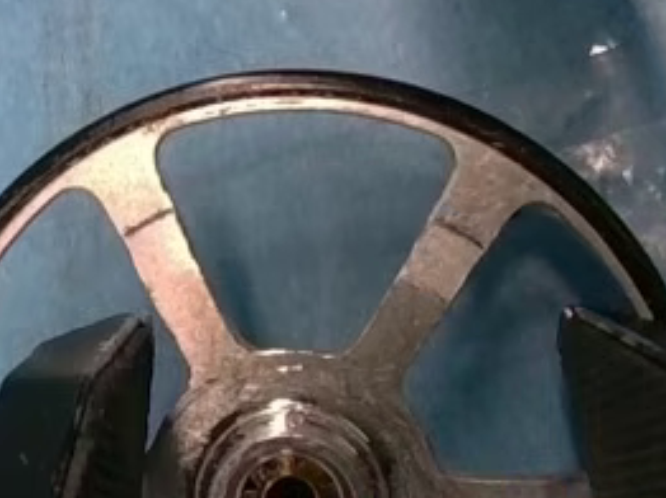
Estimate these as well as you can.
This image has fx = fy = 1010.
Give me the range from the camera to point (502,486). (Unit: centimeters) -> approx. 10.4 cm
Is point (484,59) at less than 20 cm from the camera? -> yes
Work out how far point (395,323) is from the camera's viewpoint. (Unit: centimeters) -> approx. 10.3 cm
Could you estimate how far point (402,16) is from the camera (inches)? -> approx. 5.2 in
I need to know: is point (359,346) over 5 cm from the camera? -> yes
